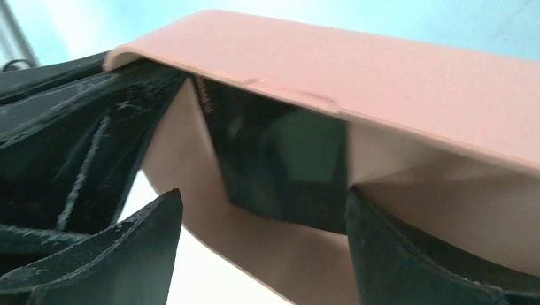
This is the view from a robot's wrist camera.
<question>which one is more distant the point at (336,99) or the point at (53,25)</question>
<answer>The point at (53,25)</answer>
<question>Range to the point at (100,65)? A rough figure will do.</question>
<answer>About 143 mm</answer>
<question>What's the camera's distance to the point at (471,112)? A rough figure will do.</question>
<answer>About 89 mm</answer>
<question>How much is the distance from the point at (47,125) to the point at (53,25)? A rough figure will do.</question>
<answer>About 358 mm</answer>
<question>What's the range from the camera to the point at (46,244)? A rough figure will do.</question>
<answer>About 131 mm</answer>
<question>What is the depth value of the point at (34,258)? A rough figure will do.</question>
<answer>About 130 mm</answer>
